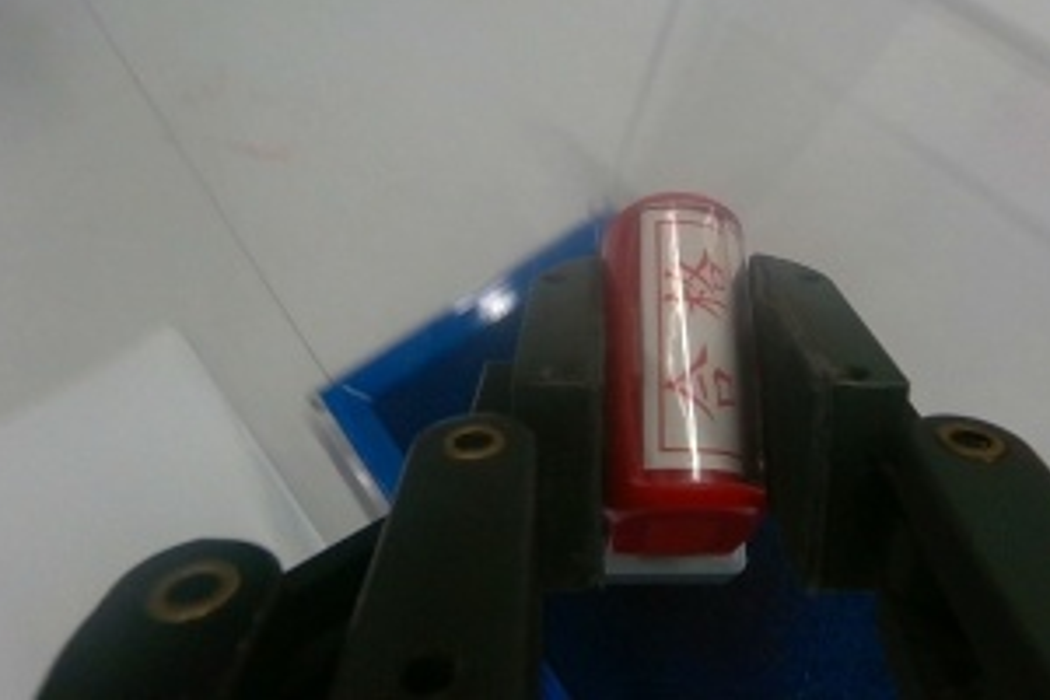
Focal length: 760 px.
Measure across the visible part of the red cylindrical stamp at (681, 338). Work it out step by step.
Real span: about 4.6 cm
Endpoints: (680, 194), (684, 554)
Span in pixels = sqrt((684 - 680)^2 + (554 - 194)^2) = 360 px
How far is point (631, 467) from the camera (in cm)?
8.3
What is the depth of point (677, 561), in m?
0.097
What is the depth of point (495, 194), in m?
0.222
